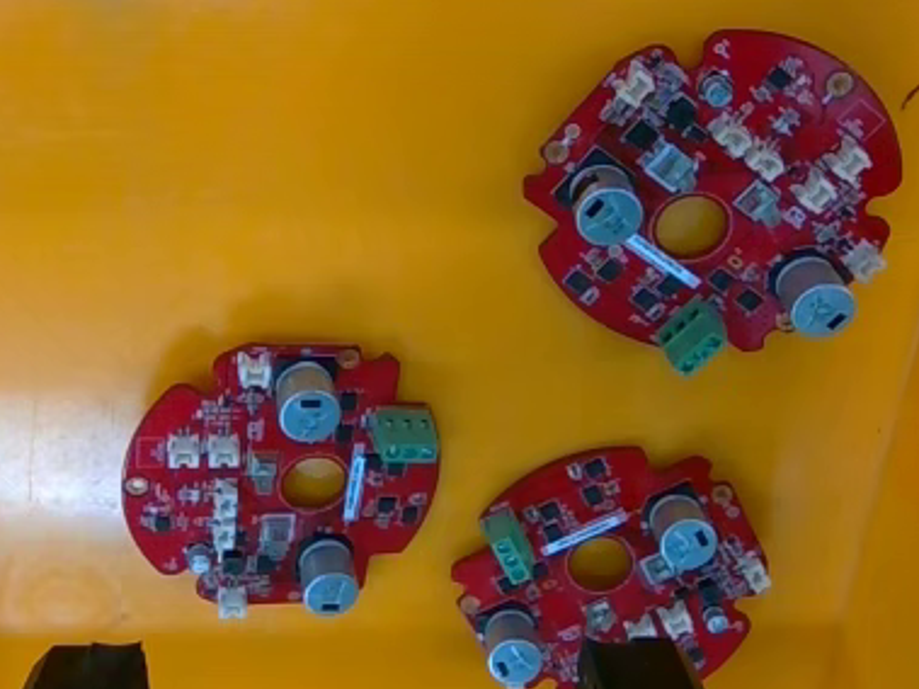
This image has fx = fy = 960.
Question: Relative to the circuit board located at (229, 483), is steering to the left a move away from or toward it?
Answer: toward

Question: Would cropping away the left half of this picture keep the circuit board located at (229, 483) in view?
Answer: no

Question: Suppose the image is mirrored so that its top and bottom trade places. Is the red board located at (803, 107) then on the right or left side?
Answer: right

